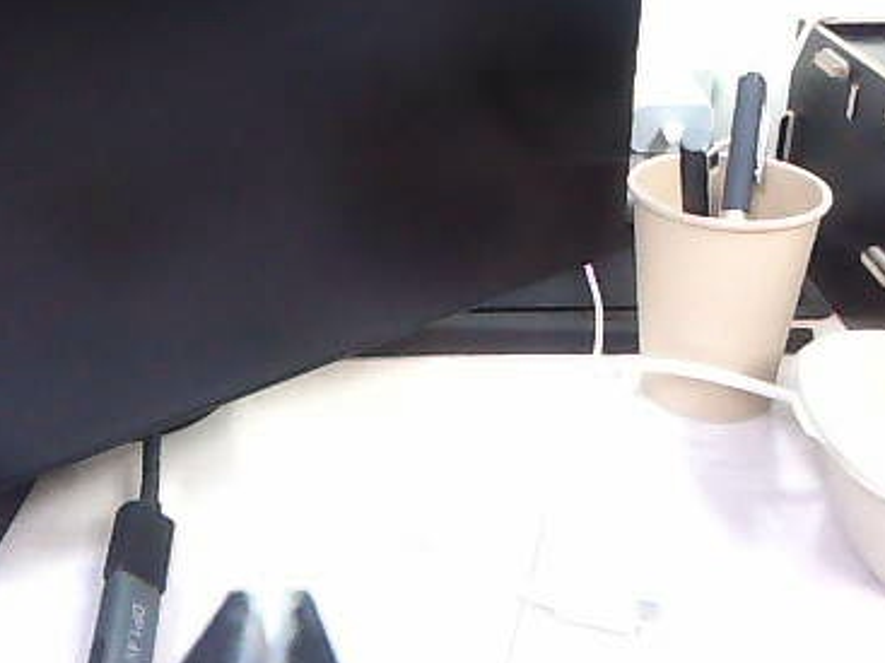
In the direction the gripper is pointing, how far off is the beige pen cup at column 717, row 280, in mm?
282 mm in the pointing direction.
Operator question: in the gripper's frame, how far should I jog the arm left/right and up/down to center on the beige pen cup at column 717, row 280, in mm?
The gripper should go 133 mm to the right and 152 mm down.
